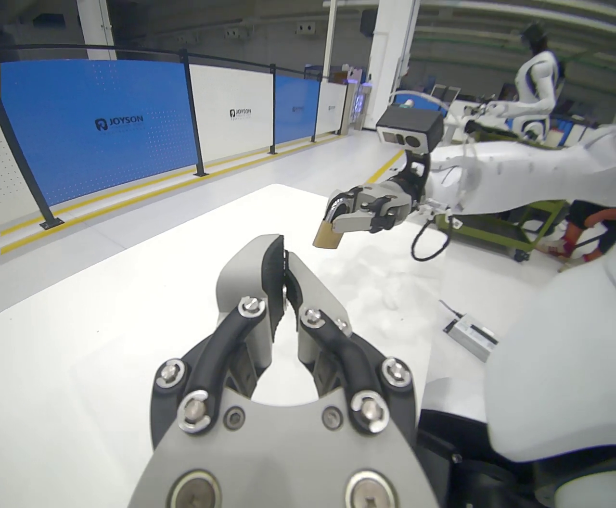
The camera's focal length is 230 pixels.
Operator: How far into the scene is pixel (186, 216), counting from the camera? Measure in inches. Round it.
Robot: 71
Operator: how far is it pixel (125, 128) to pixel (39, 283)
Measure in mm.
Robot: 1362
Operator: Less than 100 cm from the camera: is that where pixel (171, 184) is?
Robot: No
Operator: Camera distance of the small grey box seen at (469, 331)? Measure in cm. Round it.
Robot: 103
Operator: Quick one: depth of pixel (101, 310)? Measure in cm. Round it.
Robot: 36
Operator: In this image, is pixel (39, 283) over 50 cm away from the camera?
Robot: Yes
